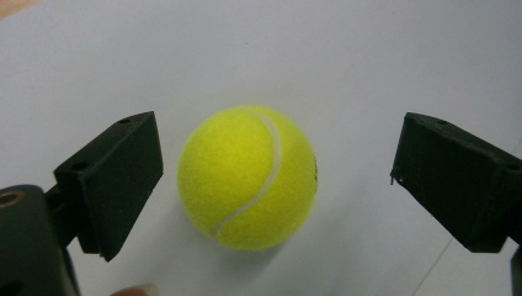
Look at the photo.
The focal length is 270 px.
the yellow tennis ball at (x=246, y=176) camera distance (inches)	3.8
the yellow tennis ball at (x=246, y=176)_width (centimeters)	5.8
